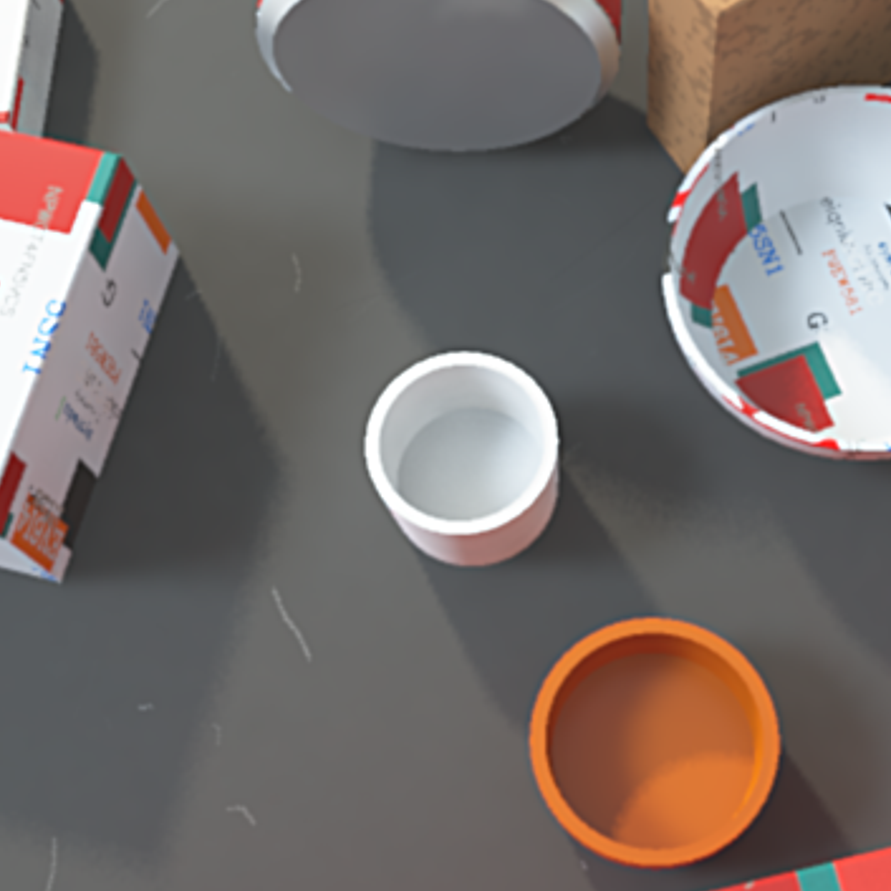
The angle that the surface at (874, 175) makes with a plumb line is 30 deg.
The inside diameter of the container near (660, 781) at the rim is 4.7 cm.
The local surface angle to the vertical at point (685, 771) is 90 deg.
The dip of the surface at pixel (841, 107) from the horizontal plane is 82 deg.
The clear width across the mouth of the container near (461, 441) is 3.8 cm.
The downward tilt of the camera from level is 70 deg.
